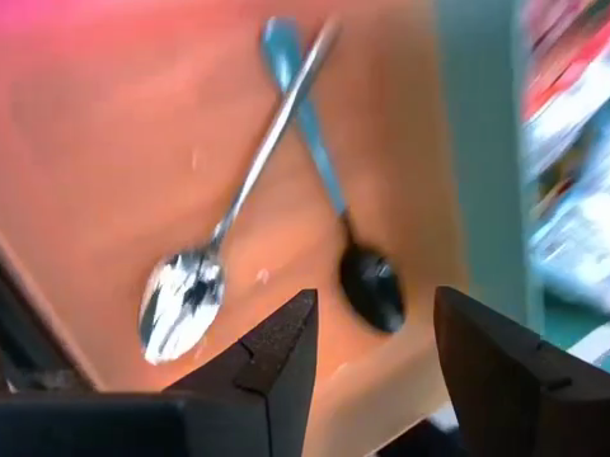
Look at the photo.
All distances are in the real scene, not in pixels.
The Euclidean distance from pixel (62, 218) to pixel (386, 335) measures 22.7 cm.
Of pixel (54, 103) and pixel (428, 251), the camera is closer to pixel (54, 103).
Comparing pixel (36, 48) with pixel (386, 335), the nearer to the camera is pixel (36, 48).
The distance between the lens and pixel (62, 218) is 20.6 cm.
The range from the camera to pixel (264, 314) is 26.9 cm.
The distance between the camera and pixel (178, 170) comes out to 22.3 cm.
